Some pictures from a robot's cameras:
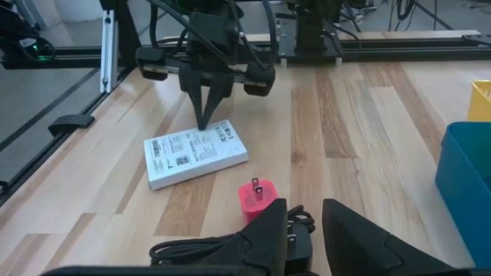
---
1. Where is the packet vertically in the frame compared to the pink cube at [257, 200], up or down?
Up.
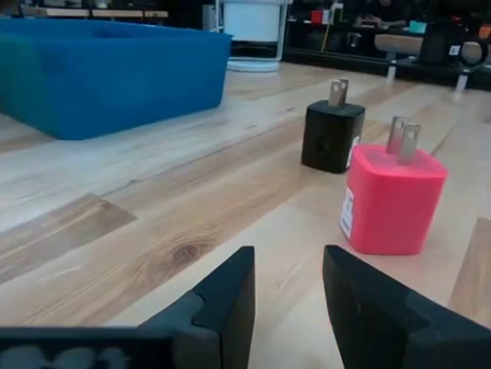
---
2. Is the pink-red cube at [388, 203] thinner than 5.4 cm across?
Yes.
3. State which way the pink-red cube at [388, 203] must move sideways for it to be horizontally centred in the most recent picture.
Left.
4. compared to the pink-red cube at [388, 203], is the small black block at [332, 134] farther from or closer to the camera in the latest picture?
Farther.
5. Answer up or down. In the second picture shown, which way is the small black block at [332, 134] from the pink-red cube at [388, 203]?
Up.
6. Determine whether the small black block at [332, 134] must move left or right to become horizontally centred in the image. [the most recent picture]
Left.
